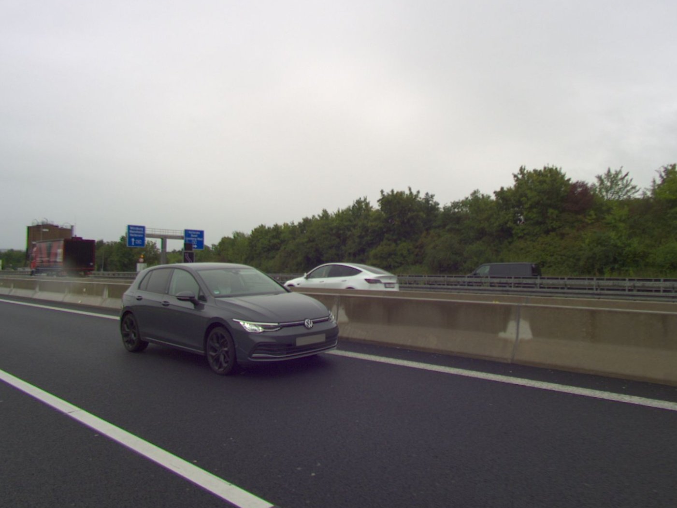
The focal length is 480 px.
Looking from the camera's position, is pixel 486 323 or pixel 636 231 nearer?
pixel 486 323

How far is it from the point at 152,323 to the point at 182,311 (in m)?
0.91

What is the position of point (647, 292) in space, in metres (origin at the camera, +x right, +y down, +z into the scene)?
(13.87, 1.67, 21.29)

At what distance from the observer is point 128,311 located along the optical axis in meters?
7.97

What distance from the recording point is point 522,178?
177 ft

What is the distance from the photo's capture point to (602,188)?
46.5 metres

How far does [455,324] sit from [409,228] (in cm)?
5981

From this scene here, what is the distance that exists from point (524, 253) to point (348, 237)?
30.4 metres

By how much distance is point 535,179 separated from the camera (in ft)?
170

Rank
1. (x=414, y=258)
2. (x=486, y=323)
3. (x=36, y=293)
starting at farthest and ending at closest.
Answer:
(x=414, y=258)
(x=36, y=293)
(x=486, y=323)

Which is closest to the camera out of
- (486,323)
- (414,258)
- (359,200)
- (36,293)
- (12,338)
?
(486,323)

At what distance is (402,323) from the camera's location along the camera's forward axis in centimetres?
808

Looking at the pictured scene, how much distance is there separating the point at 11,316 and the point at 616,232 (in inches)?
1769

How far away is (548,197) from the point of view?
50.0 meters

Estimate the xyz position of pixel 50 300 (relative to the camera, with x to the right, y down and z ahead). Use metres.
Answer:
(-11.45, 1.79, 19.43)

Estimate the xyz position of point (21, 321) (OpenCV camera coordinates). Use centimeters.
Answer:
(-854, 177, 1320)

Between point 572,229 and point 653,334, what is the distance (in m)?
45.9

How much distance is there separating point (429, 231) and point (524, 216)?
15.5 metres

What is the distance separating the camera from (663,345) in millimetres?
5658

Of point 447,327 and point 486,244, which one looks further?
point 486,244

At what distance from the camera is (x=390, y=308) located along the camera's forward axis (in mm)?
8330

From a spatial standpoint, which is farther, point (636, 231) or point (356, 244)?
point (356, 244)

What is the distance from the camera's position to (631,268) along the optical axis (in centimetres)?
4072
